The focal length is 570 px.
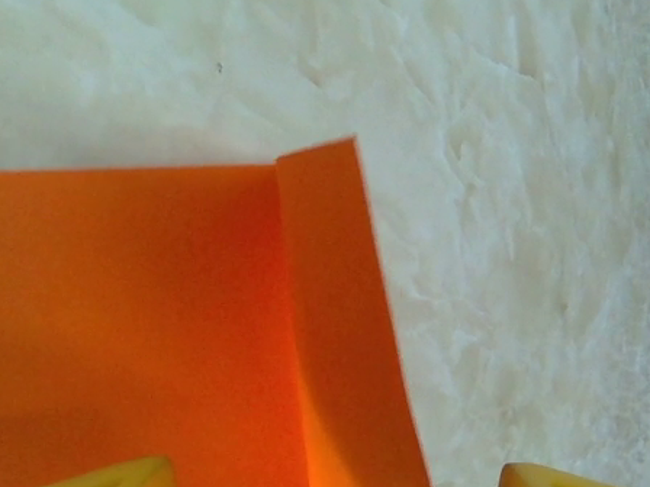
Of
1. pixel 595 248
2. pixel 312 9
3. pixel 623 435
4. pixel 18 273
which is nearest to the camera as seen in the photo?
pixel 18 273

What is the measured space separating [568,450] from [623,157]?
8.38 inches

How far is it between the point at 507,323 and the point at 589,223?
13.0 centimetres

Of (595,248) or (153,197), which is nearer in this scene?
(153,197)

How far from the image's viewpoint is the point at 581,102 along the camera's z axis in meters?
0.347

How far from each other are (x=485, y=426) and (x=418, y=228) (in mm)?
111

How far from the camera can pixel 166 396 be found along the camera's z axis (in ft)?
0.449

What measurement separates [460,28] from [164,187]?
157 millimetres

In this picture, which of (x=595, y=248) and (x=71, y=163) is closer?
(x=71, y=163)

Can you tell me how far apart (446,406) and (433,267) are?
0.061 meters

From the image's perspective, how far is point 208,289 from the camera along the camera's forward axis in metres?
0.145

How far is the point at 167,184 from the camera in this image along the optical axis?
13.7cm

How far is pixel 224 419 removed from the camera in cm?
14.9

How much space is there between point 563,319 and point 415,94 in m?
0.193

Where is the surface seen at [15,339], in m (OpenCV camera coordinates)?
(-0.061, 0.019, 0.112)

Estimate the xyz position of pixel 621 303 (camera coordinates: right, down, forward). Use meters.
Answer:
(0.226, 0.046, 0.427)

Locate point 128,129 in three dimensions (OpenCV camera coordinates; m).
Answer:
(-0.044, -0.025, 0.130)

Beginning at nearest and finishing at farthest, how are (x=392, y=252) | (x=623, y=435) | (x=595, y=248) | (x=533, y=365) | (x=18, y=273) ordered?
(x=18, y=273), (x=392, y=252), (x=533, y=365), (x=595, y=248), (x=623, y=435)

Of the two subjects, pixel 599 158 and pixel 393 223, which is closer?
pixel 393 223

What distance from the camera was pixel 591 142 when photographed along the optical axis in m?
0.361

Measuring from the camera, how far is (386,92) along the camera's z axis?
0.661 ft

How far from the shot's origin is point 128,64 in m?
0.130

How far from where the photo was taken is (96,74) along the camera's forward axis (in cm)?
12.5
